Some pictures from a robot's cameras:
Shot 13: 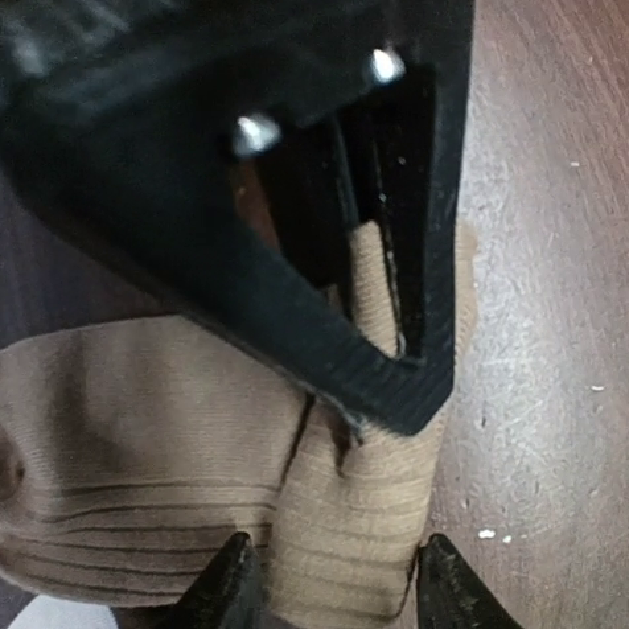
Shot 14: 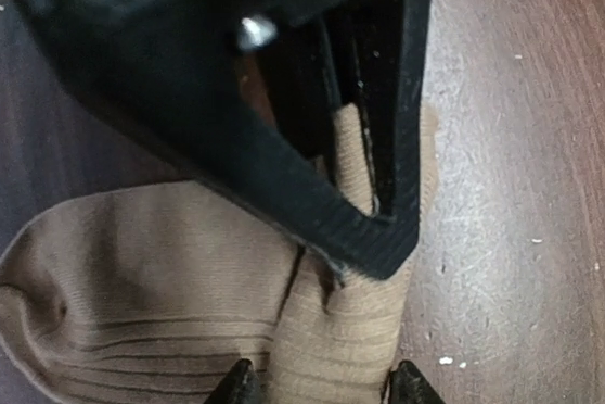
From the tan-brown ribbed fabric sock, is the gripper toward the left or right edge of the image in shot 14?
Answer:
right
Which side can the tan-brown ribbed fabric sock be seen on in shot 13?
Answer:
left
